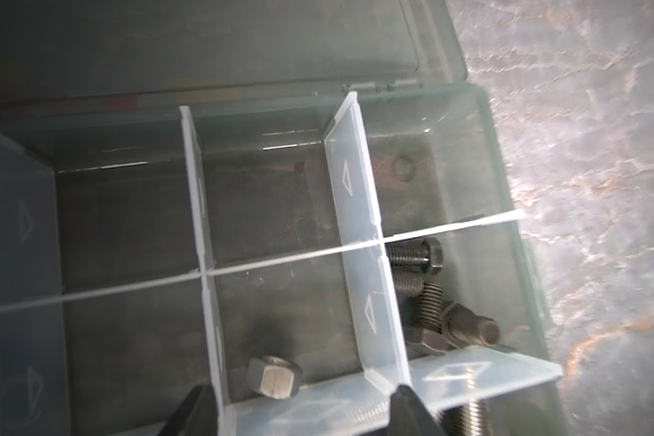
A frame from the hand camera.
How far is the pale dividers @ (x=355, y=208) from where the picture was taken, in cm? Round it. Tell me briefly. Roughly 17 centimetres from the viewpoint.
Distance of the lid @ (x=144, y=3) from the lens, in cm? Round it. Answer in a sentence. I'd say 20 centimetres.
